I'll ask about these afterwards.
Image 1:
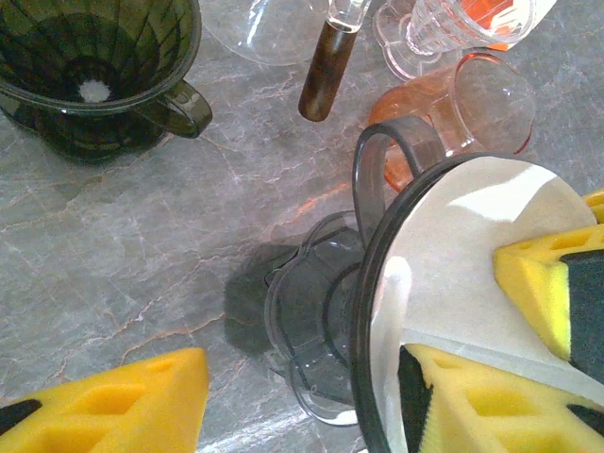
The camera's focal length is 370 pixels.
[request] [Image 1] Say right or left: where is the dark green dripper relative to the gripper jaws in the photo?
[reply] left
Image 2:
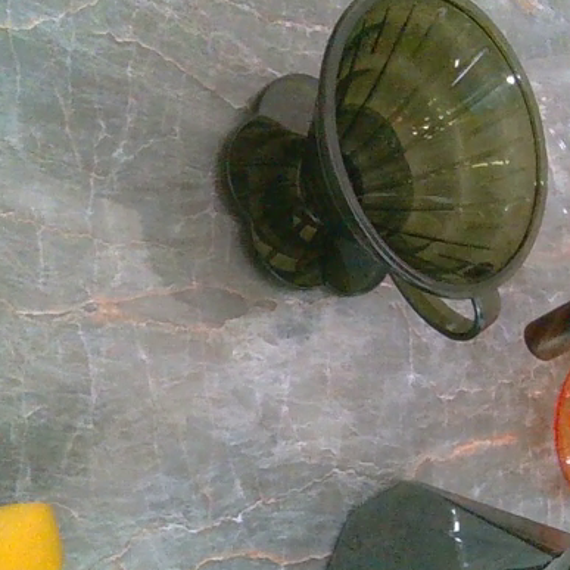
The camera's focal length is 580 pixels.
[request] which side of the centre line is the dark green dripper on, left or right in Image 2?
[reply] right
